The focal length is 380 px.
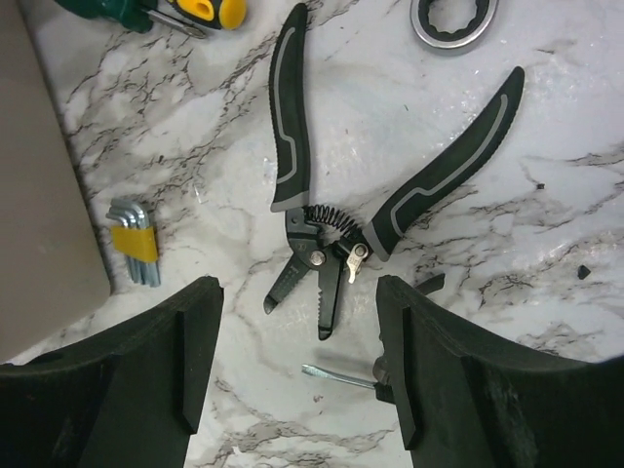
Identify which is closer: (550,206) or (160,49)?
(550,206)

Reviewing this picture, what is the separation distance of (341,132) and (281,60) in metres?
0.05

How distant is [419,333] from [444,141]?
119mm

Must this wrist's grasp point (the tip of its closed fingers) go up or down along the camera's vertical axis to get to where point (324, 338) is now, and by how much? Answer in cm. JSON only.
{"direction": "down", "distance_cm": 3.9}

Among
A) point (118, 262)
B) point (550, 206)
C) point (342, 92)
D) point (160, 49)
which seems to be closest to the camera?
point (550, 206)

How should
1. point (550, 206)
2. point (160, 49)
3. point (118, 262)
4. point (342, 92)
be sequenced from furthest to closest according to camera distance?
point (118, 262), point (160, 49), point (342, 92), point (550, 206)

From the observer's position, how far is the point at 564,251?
0.18 metres

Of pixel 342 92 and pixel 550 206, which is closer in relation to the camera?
pixel 550 206

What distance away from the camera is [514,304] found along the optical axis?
0.19 m

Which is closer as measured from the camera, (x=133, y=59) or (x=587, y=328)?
(x=587, y=328)

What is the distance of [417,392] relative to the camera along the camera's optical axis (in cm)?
9.7

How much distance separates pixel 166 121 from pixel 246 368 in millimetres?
165

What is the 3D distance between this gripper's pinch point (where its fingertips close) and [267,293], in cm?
9.0

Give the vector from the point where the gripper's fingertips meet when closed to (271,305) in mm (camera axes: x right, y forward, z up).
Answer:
(-19, 78, -21)

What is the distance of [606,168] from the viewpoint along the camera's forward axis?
16.4 cm

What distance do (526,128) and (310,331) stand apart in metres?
0.16

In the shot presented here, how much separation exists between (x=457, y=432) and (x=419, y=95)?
156mm

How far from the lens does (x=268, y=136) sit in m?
0.21

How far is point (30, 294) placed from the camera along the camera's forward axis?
0.687ft

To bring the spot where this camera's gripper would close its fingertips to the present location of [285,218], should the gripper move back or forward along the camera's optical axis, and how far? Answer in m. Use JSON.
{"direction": "forward", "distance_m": 0.063}

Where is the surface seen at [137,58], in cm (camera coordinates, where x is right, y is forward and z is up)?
(-10.8, 23.1, 10.9)

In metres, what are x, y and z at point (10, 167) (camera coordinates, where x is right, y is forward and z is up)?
(-0.171, 0.213, 0.039)

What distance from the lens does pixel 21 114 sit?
227 millimetres

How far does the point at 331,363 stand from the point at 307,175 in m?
0.11

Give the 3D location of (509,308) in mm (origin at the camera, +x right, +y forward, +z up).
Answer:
(97, 189, -36)

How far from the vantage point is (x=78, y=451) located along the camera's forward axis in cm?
6.4

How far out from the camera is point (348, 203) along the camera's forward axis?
0.21 meters
